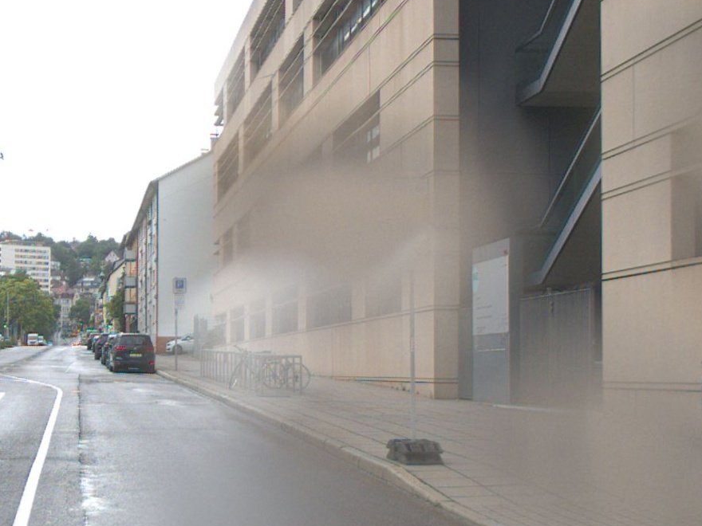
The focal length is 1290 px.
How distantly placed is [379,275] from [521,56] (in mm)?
7539

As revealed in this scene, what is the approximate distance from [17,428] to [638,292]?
31.6 ft

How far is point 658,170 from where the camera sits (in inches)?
750

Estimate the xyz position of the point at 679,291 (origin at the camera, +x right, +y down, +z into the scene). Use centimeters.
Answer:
(446, 38, 1830)

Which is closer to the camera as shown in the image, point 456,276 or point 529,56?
point 456,276

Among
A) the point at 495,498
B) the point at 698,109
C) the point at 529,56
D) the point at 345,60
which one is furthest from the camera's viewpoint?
the point at 345,60

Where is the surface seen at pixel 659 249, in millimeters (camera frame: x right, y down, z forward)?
(4352, -170, 19008)

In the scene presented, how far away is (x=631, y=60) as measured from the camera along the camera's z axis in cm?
1995

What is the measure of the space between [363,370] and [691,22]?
68.2 feet

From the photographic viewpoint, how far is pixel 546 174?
1301 inches

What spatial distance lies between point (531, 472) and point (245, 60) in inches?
2111

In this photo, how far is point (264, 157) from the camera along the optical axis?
190 feet

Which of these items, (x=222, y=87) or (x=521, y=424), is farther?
(x=222, y=87)

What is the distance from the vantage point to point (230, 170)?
72150mm

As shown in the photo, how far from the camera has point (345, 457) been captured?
1619 cm

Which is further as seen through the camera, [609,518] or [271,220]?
[271,220]

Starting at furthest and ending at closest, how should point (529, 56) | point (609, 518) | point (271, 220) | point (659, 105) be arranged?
point (271, 220) → point (529, 56) → point (659, 105) → point (609, 518)

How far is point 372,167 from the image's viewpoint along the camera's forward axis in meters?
36.7

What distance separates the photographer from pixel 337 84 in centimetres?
4168

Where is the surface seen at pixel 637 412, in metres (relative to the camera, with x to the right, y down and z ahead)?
(4.21, 2.12, 19.58)

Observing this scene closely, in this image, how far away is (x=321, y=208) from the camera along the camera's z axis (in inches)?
1736

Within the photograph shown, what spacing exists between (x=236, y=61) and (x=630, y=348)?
50765 millimetres

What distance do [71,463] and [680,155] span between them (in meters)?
9.44
